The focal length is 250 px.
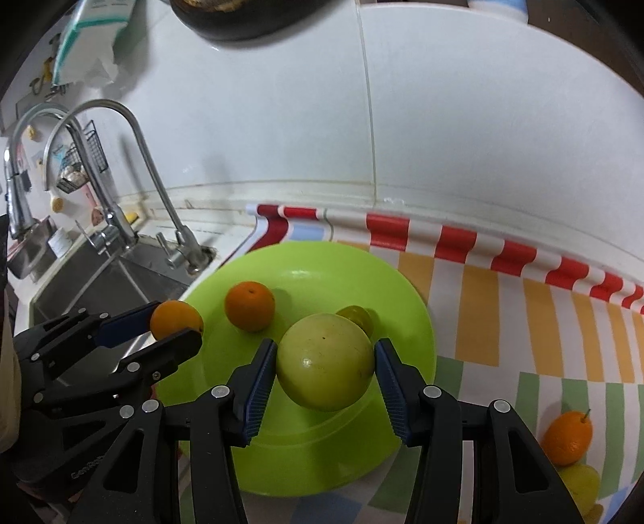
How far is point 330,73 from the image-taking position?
166 millimetres

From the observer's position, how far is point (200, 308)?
0.206m

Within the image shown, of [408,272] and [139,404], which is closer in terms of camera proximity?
[139,404]

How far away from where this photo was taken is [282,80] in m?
0.183

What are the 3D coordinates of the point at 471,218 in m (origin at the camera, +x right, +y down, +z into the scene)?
(0.141, -0.057, 0.206)

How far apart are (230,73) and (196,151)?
13.6 cm

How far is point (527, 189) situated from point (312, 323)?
223 millimetres

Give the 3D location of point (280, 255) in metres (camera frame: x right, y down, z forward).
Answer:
(-0.044, -0.022, 0.242)

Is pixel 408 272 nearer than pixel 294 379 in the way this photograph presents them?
No

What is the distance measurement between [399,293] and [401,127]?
0.144 m

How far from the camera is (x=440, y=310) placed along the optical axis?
0.189 metres

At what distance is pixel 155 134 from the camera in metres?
0.288

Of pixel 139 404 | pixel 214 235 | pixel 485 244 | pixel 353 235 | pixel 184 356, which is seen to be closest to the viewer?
pixel 139 404

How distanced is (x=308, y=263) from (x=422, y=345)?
0.129 m

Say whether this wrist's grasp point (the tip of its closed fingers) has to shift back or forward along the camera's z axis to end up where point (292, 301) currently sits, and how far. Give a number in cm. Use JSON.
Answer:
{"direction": "forward", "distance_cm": 8.3}

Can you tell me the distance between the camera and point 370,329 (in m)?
0.166

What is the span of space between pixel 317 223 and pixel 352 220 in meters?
0.044

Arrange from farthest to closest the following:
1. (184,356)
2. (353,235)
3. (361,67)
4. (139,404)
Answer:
(353,235)
(361,67)
(184,356)
(139,404)

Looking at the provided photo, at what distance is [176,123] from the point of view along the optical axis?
10.23 inches

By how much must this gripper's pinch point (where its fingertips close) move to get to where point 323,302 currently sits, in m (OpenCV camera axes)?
(-0.003, -0.015, 0.078)

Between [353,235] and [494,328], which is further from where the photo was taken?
[353,235]

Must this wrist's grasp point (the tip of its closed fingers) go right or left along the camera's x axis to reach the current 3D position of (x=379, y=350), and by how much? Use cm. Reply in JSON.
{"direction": "right", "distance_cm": 2.3}

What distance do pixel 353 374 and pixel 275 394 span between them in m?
0.083

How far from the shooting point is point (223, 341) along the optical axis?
19.0 cm

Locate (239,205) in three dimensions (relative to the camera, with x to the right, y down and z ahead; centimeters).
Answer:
(-11.7, -9.7, 31.3)

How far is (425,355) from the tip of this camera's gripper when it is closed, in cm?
6.7

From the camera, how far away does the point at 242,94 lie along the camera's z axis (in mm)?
206
